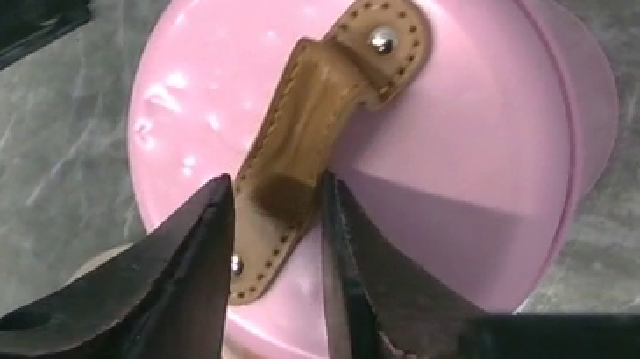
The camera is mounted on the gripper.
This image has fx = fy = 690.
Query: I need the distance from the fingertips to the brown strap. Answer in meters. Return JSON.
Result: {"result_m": 0.039}
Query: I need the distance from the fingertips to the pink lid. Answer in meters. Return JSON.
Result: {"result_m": 0.042}
